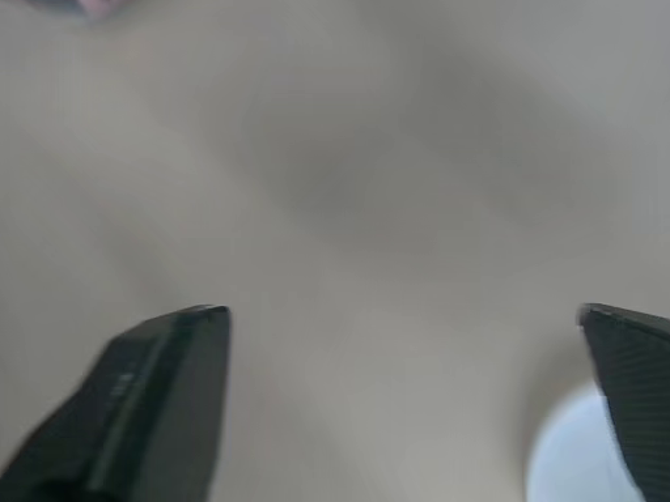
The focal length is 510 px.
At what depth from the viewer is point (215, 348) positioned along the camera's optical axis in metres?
0.088

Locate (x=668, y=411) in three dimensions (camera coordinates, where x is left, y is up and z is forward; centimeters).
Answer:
(-4.9, -2.3, 7.1)

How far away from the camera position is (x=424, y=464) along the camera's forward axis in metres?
0.142

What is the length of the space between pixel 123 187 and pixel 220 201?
3.6cm

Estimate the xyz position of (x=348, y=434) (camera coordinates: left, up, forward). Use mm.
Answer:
(-4, -52, 144)

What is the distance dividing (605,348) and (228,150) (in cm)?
13.1

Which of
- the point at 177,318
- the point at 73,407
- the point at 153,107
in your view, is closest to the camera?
the point at 73,407

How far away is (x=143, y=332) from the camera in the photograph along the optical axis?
0.247ft

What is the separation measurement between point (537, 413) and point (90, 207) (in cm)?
15.7

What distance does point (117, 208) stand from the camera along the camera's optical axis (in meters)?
0.176

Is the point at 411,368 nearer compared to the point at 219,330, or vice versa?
the point at 219,330

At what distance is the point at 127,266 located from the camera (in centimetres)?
17.0

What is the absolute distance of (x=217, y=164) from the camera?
175 millimetres

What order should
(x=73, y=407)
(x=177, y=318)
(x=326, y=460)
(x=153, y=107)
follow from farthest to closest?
1. (x=153, y=107)
2. (x=326, y=460)
3. (x=177, y=318)
4. (x=73, y=407)

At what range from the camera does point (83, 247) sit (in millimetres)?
174

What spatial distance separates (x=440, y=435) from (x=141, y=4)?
18.4 centimetres

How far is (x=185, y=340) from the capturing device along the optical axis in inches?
2.93

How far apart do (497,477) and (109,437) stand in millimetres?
116

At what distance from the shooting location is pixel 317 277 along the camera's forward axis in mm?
158

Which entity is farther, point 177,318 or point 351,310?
point 351,310

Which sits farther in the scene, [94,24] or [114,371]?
[94,24]

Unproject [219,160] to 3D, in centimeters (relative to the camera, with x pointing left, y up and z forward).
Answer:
(3.9, 3.0, 17.5)

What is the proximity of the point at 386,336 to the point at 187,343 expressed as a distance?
0.086m
